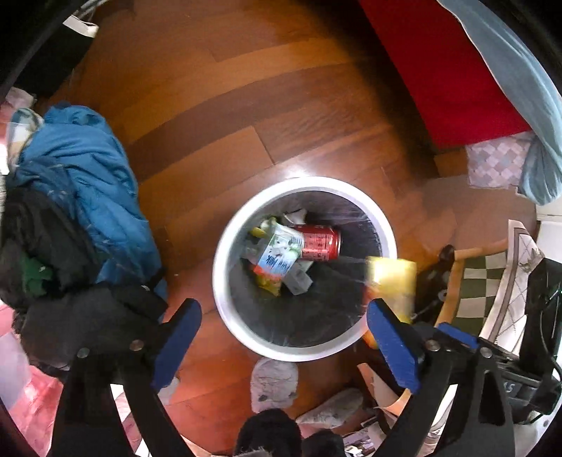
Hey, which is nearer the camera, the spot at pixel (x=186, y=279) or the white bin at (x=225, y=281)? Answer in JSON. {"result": "white bin at (x=225, y=281)"}
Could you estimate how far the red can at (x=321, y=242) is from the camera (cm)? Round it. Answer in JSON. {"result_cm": 36}
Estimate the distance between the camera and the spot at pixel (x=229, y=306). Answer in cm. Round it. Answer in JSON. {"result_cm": 25}
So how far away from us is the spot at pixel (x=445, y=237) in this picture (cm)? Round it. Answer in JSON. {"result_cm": 66}
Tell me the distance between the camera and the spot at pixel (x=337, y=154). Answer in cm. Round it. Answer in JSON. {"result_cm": 54}
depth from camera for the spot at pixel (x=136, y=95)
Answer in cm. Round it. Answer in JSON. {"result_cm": 41}
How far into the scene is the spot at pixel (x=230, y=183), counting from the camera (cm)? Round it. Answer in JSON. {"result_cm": 49}
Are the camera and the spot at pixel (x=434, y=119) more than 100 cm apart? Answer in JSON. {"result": false}
